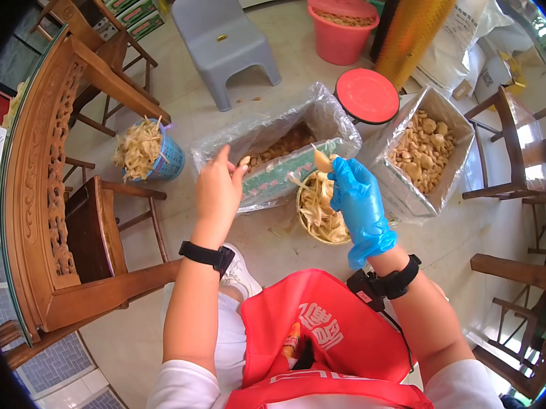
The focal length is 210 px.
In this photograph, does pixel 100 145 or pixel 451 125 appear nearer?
pixel 451 125

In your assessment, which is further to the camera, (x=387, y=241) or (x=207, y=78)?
(x=207, y=78)

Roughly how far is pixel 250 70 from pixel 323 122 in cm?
55.8

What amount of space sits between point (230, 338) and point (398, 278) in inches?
12.44

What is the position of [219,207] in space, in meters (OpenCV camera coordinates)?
(-0.076, 0.004, 0.290)

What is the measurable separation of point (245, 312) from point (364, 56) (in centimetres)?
118.0

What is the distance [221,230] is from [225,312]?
202mm

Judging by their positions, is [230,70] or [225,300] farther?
[230,70]

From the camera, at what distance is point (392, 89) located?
54.6 cm

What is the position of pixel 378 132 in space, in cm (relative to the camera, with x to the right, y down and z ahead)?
(33.2, -23.0, 57.6)

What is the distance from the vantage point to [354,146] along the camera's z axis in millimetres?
498

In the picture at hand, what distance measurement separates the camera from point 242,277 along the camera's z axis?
2.352ft

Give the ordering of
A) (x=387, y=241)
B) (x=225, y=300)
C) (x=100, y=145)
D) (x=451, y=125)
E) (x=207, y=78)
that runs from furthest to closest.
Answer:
(x=100, y=145) > (x=207, y=78) > (x=451, y=125) > (x=225, y=300) > (x=387, y=241)

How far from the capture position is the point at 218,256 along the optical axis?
0.281m

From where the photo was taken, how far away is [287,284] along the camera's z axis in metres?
0.478

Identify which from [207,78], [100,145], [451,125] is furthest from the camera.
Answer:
[100,145]

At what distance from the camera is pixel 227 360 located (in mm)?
302

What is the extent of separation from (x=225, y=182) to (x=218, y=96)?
62.2cm

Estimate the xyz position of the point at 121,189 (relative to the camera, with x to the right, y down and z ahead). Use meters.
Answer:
(-0.532, -0.051, 0.594)

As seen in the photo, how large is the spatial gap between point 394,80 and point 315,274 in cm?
82.7

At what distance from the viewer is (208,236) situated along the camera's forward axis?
28.2 centimetres

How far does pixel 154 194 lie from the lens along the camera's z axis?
784 mm

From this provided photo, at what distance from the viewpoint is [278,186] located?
57.4 cm
